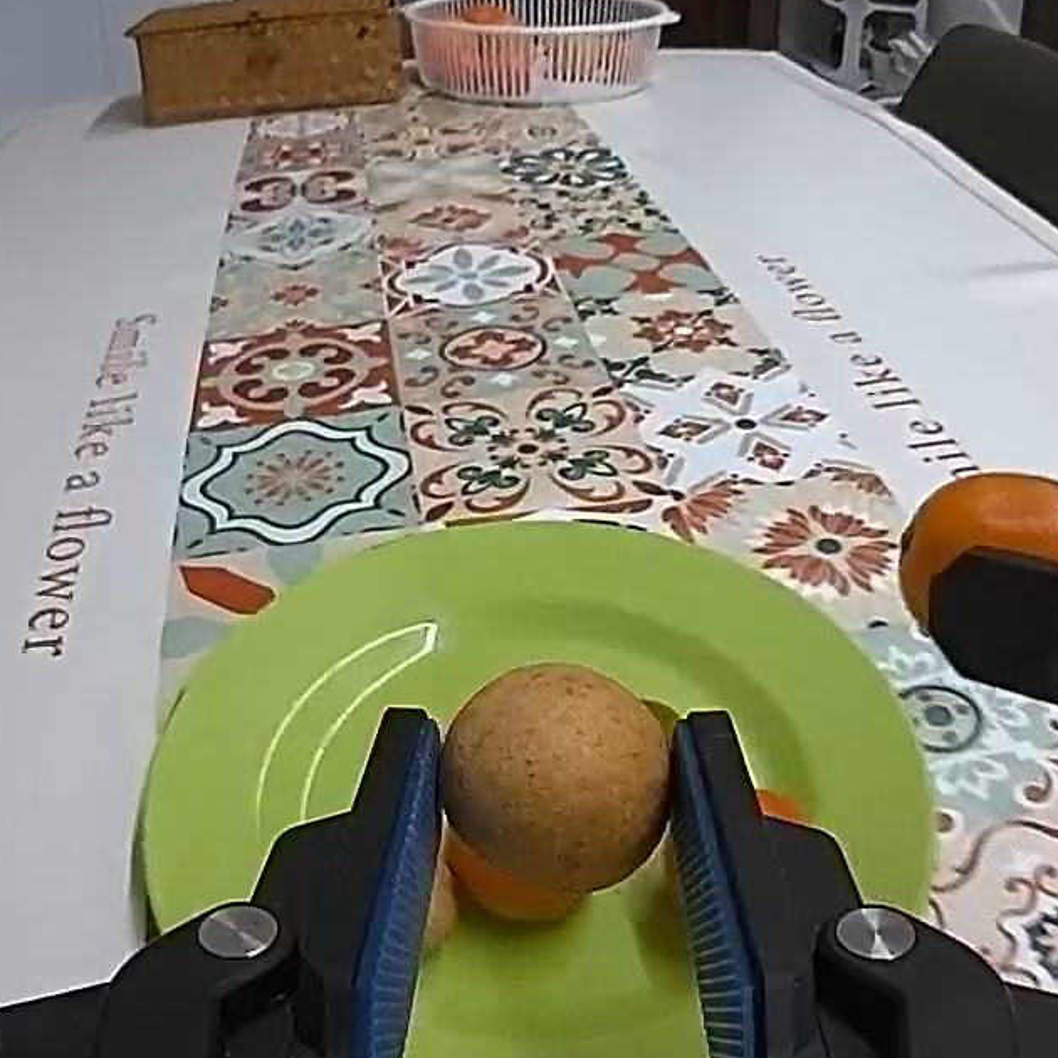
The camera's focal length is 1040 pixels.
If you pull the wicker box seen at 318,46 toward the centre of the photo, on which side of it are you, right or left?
right
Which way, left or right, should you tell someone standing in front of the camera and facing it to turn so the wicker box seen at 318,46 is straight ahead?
right
